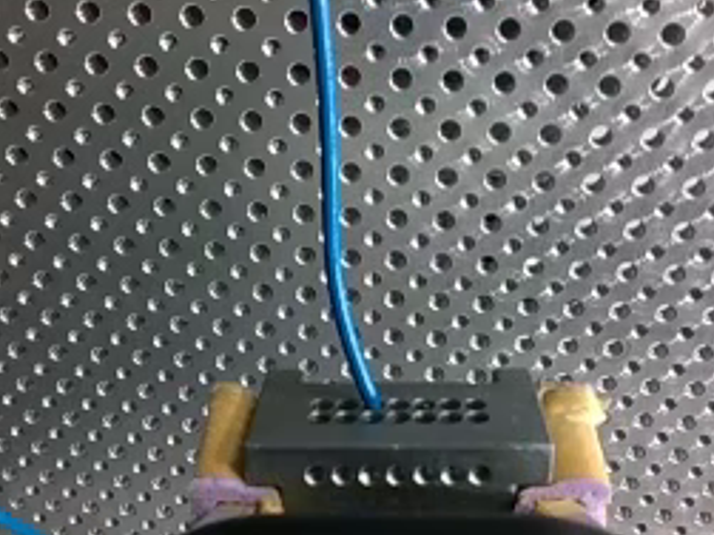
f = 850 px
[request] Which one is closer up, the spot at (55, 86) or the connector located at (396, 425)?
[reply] connector located at (396, 425)
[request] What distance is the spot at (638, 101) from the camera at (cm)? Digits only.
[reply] 32.9
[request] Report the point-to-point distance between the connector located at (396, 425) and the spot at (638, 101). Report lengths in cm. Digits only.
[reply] 25.4
